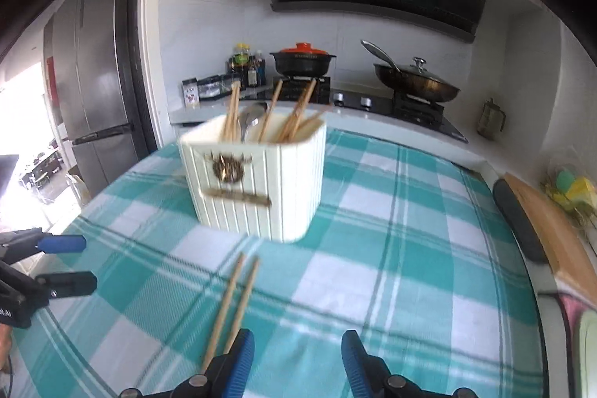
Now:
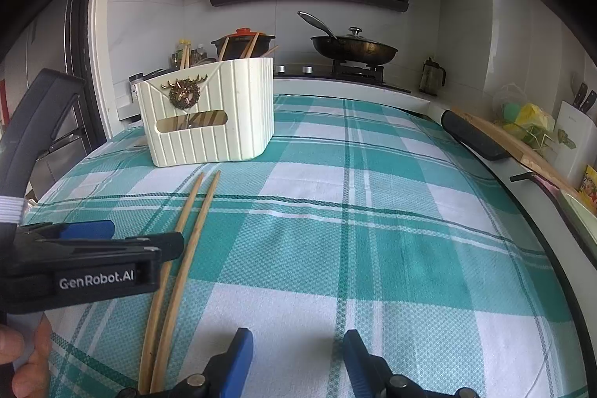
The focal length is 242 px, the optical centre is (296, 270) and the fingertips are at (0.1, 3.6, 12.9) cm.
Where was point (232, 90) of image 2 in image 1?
[278, 180]
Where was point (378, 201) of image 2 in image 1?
[396, 322]
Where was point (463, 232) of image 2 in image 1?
[463, 363]
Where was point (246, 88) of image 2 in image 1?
[292, 179]
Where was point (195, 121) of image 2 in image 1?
[238, 196]
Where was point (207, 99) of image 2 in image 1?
[252, 181]
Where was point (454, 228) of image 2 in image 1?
[455, 360]
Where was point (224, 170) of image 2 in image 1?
[264, 255]
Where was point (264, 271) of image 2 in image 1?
[282, 386]
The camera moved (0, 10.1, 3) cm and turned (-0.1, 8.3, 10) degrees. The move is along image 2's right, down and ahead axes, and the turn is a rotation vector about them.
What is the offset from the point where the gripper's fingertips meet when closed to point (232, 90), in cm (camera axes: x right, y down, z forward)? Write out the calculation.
In image 1: (278, 180)
Lens distortion: too large to triangulate
Depth ≈ 18.9 cm
Right of the camera ≈ -6.5 cm
Down from the camera ≈ -18.4 cm
Offset = (right, down, depth) - fingertips = (-6.5, -18.4, 18.9) - (0.1, 3.6, 12.9) = (-6.6, -22.0, 6.0) cm
Between the fingers? no
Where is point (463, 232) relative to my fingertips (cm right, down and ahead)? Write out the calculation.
In image 1: (463, 363)
Lens distortion: too large to triangulate
Depth ≈ 18.6 cm
Right of the camera ≈ 15.7 cm
Down from the camera ≈ -3.6 cm
Offset = (right, down, depth) - fingertips = (15.7, -3.6, 18.6) - (0.1, 3.6, 12.9) = (15.6, -7.2, 5.7) cm
Between the fingers? no
